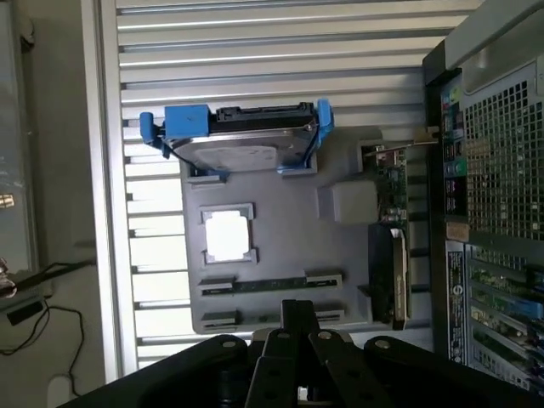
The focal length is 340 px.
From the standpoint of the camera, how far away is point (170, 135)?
7.89 inches

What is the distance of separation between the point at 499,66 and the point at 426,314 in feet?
0.82

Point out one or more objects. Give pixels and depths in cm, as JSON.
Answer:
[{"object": "ram", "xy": [268, 286], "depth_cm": 35.2}, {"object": "metal bracket", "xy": [400, 276], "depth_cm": 28.2}, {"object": "blue caddy", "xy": [241, 136], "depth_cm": 20.9}, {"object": "square silver processor chip", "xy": [227, 235], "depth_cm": 34.1}]

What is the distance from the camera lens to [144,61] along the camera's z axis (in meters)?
0.36

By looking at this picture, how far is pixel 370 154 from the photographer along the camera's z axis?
1.000 ft

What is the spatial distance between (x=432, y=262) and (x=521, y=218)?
0.398ft

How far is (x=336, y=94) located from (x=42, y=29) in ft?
4.42

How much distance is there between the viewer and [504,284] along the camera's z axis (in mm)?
283

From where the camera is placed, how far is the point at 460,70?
304 mm

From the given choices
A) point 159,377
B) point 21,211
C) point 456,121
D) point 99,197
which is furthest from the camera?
point 21,211

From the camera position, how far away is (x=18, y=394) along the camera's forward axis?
1243 millimetres

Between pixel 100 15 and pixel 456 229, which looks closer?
pixel 456 229

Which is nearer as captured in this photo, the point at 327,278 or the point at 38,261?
the point at 327,278

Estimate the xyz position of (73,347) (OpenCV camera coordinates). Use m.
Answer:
(-0.738, 0.520, 1.234)

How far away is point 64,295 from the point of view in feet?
4.04

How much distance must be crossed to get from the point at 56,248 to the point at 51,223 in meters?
0.10

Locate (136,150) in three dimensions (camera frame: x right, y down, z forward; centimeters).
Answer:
(-14.8, -6.2, 36.5)

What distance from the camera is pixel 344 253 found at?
0.35m
